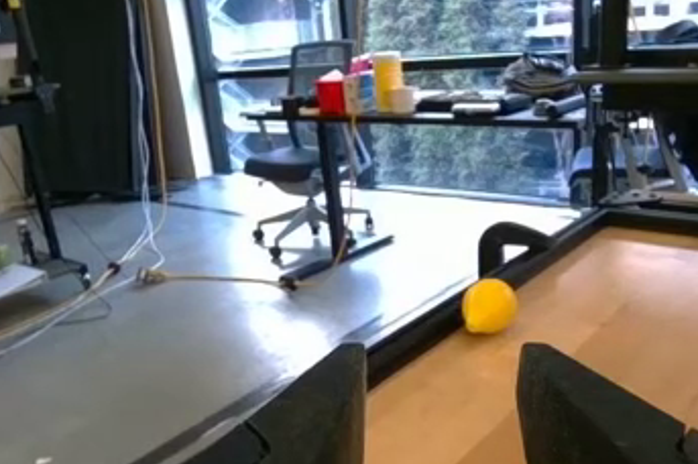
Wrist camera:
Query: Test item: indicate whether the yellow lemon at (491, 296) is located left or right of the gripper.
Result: Right, that's it.
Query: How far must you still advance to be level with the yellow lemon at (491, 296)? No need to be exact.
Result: 39 centimetres in the pointing direction.
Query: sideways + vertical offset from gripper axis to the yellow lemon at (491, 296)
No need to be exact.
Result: You'd move 7 centimetres to the right and 15 centimetres down.
